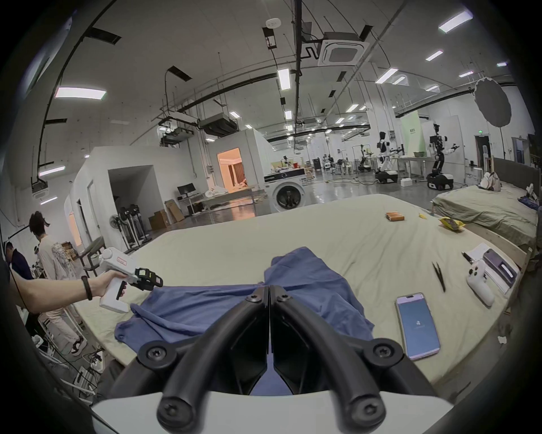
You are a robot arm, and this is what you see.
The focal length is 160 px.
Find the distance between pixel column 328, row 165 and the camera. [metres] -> 7.663 metres
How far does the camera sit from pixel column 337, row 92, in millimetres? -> 6955 millimetres
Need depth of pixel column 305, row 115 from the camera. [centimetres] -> 794.9 centimetres
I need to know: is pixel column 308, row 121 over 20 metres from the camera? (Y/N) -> N
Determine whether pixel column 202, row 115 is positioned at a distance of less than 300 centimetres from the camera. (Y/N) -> N
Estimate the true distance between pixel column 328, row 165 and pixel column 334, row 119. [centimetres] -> 278.1 centimetres
